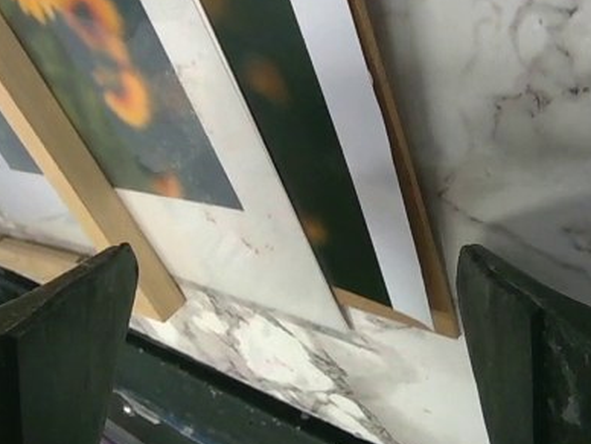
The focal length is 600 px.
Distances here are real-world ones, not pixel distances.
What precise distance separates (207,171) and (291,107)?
0.188ft

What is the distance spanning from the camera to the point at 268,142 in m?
0.169

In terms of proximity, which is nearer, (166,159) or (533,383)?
(533,383)

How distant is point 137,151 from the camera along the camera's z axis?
0.226 m

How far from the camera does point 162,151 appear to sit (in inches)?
8.40

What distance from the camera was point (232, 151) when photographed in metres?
0.183

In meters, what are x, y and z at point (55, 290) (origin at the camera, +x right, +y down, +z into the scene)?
(-0.044, 0.013, 0.113)

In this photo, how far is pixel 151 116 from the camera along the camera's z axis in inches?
7.98

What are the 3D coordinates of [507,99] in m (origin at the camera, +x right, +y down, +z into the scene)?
(0.045, -0.026, 0.123)

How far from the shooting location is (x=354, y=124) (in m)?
0.142

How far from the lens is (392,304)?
0.177 m

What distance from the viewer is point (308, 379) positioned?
25.1 centimetres

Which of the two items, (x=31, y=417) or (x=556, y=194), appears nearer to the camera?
(x=31, y=417)

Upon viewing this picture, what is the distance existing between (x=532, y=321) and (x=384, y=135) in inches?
2.28

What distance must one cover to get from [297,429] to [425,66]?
20.7 cm

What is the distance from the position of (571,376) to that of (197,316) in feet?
0.755

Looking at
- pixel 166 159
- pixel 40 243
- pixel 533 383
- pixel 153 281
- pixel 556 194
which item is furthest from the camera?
pixel 40 243

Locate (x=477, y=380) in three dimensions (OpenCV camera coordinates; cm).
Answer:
(4.0, 3.5, 13.2)

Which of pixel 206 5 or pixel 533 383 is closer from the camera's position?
pixel 533 383

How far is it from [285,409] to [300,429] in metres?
0.012

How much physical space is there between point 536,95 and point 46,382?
10.6cm

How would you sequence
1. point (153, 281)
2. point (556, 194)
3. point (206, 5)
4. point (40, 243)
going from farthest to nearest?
1. point (40, 243)
2. point (153, 281)
3. point (206, 5)
4. point (556, 194)

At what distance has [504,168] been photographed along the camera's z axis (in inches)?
5.23
